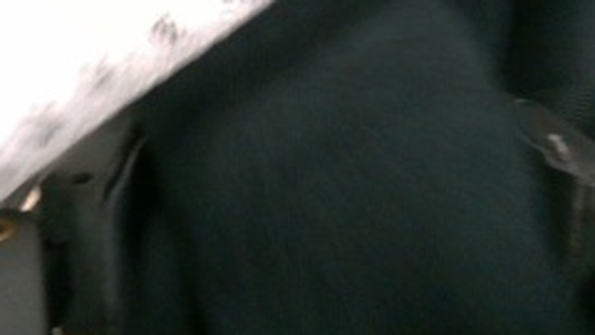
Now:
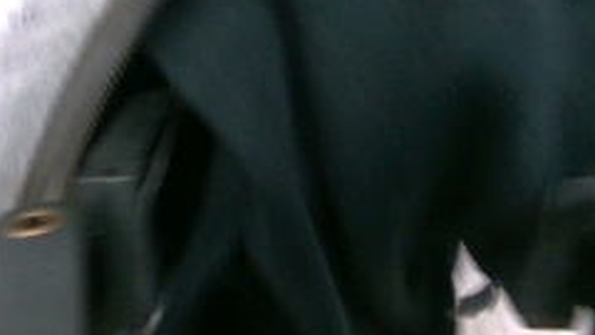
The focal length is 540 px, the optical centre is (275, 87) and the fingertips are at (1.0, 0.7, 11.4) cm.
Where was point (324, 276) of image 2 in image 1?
[253, 313]
